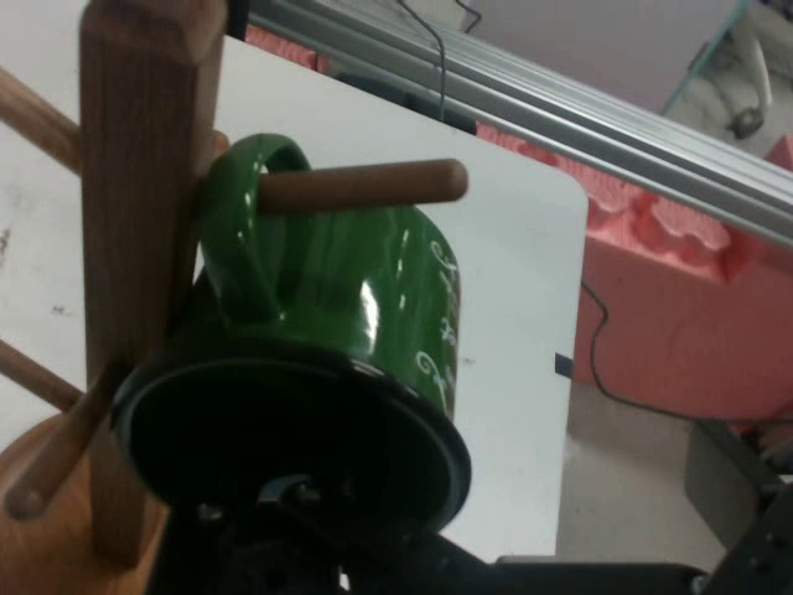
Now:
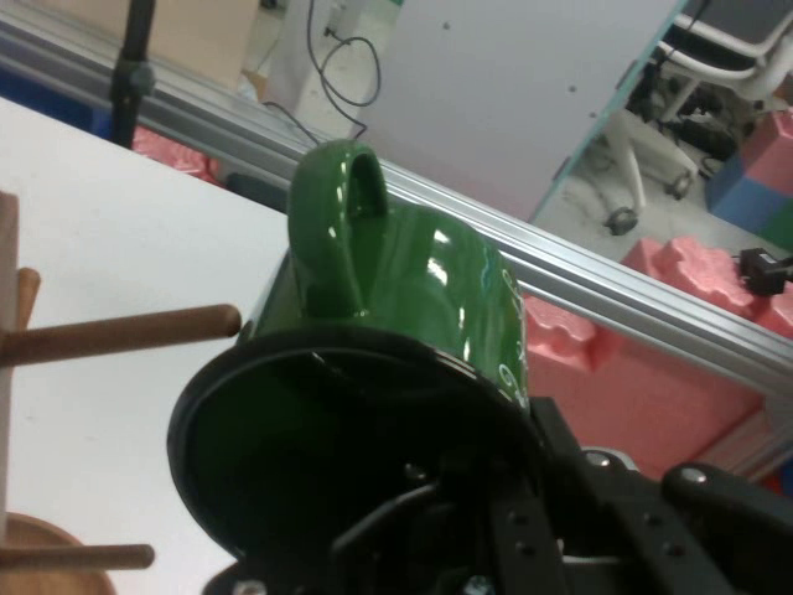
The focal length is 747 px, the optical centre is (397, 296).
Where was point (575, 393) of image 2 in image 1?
[704, 306]
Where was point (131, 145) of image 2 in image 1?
[244, 40]
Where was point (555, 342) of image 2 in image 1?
[685, 251]
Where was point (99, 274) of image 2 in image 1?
hidden
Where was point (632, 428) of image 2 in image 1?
[766, 343]
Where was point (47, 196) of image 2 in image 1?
hidden
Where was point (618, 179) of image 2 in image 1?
[743, 76]
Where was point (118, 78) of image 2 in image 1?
out of view
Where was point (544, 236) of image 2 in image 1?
[682, 130]
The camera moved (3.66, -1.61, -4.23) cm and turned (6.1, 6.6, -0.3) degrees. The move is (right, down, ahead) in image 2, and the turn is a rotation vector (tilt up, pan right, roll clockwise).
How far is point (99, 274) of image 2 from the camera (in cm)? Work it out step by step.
Same point in image 1: hidden, so can't triangulate
Estimated depth ≈ 57.5 cm
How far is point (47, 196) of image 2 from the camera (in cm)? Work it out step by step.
Same point in image 1: hidden, so can't triangulate
Estimated depth ≈ 60.6 cm
